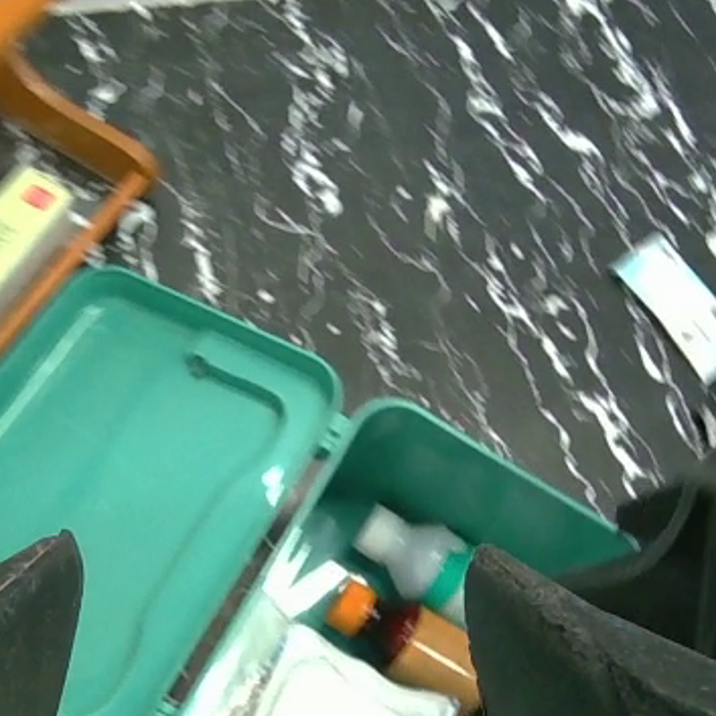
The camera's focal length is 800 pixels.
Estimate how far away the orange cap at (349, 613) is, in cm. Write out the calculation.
Actual size ~ 2.8 cm
Opposite edges: (339, 631), (366, 586)
Size in pixels = sqrt((366 - 339)**2 + (631 - 586)**2) = 52 px
Depth = focal length * actual size / size in pixels = 800 * 2.8 / 52 = 43.1 cm
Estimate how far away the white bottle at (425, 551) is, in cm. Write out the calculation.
Actual size ~ 4.3 cm
Opposite edges: (403, 597), (438, 526)
Size in pixels = sqrt((438 - 403)**2 + (597 - 526)**2) = 79 px
Depth = focal length * actual size / size in pixels = 800 * 4.3 / 79 = 43.5 cm
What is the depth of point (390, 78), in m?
0.599
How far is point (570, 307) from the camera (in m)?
0.556
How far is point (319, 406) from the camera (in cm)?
38.0
